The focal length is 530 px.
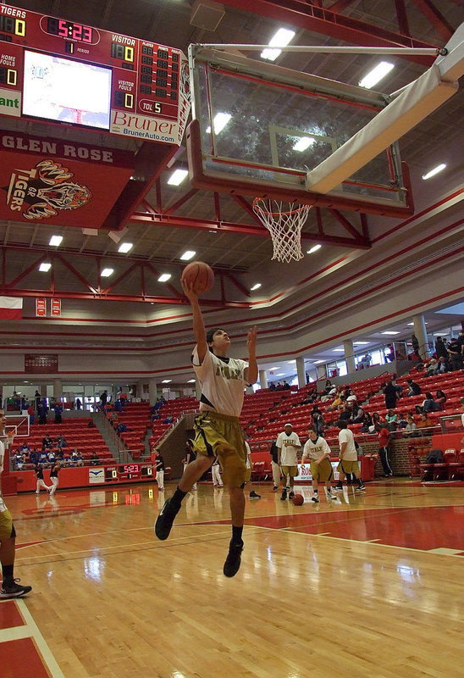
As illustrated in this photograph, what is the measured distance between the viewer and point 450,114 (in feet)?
50.9

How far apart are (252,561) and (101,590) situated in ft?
4.98

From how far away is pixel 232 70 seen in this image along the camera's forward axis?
708 cm

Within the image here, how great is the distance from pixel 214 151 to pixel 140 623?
214 inches

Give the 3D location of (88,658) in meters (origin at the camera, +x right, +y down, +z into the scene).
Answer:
(-0.78, 1.73, 2.89)

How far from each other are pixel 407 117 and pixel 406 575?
5.04 metres

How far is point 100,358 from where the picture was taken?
30.4 metres

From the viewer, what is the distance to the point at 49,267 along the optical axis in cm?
2492

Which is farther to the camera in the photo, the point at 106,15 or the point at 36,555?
the point at 106,15

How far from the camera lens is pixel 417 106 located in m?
6.16

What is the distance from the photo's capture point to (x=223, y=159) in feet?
22.5

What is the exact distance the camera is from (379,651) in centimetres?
267

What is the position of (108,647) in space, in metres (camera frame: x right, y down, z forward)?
(-0.71, 1.77, 3.06)

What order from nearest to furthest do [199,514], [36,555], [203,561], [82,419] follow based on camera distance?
[203,561] < [36,555] < [199,514] < [82,419]

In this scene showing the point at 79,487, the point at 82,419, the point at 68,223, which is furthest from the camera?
the point at 82,419

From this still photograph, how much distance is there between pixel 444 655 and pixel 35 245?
22.4 m

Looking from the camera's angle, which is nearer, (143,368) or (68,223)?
(68,223)

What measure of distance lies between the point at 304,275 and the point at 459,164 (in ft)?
30.3

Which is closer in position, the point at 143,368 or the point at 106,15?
the point at 106,15

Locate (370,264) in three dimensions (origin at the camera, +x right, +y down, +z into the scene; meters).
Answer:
(5.66, -3.03, 21.73)

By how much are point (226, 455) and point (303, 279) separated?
2159 cm

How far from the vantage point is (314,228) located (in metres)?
22.4

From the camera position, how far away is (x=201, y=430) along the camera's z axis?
4027 millimetres
